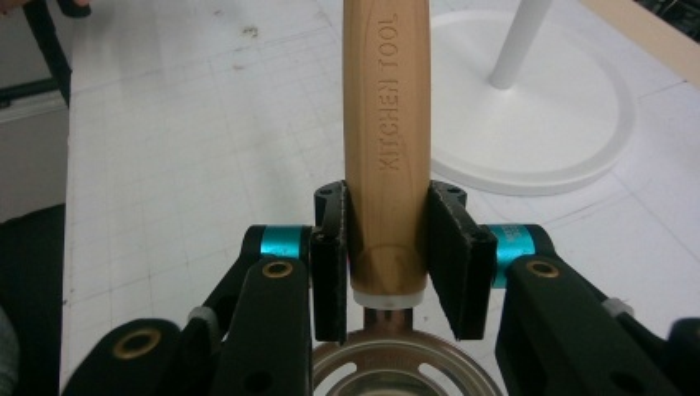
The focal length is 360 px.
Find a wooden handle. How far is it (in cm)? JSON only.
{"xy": [387, 23], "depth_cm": 8.7}
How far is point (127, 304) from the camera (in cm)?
21.4
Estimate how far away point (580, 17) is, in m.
0.363
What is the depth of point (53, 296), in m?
0.293
